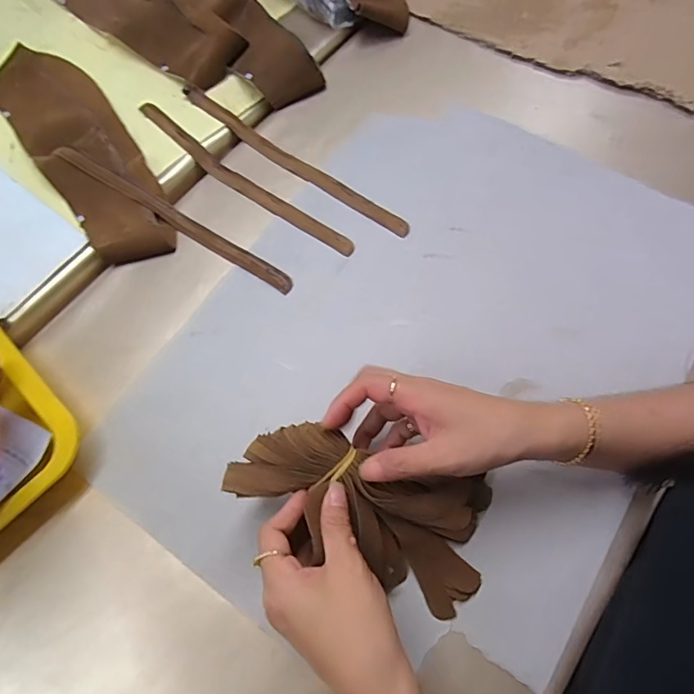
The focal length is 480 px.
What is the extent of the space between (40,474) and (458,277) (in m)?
0.398

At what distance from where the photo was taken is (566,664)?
336 millimetres

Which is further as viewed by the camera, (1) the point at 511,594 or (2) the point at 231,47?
(2) the point at 231,47

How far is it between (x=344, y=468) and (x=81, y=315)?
301mm

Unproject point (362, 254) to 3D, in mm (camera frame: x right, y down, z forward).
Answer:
(16, -91, 471)

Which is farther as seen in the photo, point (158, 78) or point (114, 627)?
point (158, 78)

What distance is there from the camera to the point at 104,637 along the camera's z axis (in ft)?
1.184

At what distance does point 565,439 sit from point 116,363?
376 mm

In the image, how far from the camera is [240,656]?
1.196 feet

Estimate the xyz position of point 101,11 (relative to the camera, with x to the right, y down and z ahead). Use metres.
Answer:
(-0.319, -0.437, 0.620)

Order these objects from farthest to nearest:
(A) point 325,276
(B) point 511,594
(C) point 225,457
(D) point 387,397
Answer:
(A) point 325,276, (C) point 225,457, (B) point 511,594, (D) point 387,397

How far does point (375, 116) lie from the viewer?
1.761 feet

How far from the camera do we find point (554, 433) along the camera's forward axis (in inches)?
11.92

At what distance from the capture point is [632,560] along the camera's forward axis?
0.354 meters

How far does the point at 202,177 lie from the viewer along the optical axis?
52.8cm

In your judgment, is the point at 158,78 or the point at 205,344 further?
the point at 158,78

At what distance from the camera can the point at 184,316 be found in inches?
17.88

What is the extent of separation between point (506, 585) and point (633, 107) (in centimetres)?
50.9

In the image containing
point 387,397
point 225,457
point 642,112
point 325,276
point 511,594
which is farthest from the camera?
point 642,112

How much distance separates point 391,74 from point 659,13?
0.311 m

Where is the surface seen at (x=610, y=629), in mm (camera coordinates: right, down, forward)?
(190, 203, 342)

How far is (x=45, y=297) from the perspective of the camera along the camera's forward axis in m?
0.468

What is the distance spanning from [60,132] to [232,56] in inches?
8.36
